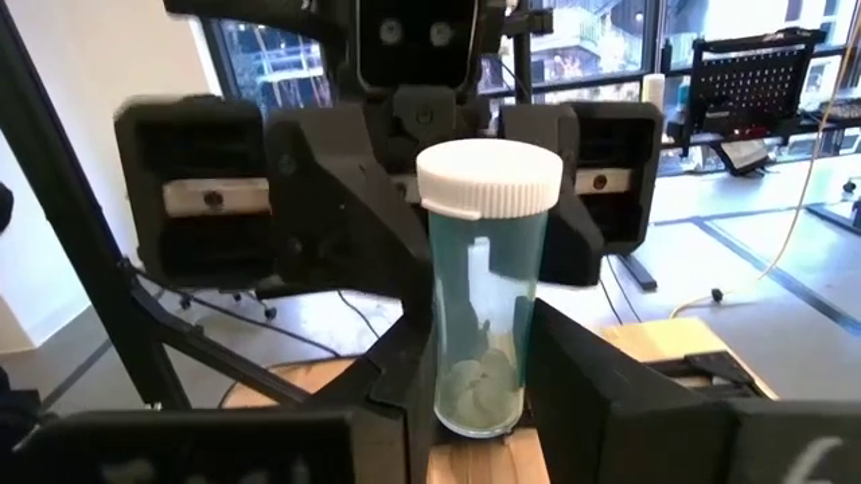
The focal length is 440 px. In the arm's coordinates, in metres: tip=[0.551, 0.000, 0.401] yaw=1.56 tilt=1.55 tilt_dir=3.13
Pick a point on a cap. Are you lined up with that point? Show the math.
Cap: pixel (489, 176)
Spot straight below the gripper: (481, 316)
Gap right in the image ≈ 0.002 m
Gap up in the image ≈ -0.018 m (measured in the arm's xy plane; from this camera angle, the point appears above the landing spot)
Image right, in the arm's axes = (cos(yaw), sin(yaw)) = (cos(1.56), sin(1.56)) = (0.011, 1.000)
Image up, in the arm's axes = (-sin(yaw), cos(yaw)) = (-1.000, 0.011)
Move = gap right * image right + gap up * image up = 0.002 * (0.011, 1.000) + (-0.018) * (-1.000, 0.011) = (0.018, 0.002) m
Target = tip + move = (0.551, 0.000) + (0.018, 0.002) = (0.569, 0.002) m
Distance to move = sqrt(0.018^2 + 0.002^2) = 0.018 m
Lined up (within 0.02 m)? 0.018 < 0.02, so yes
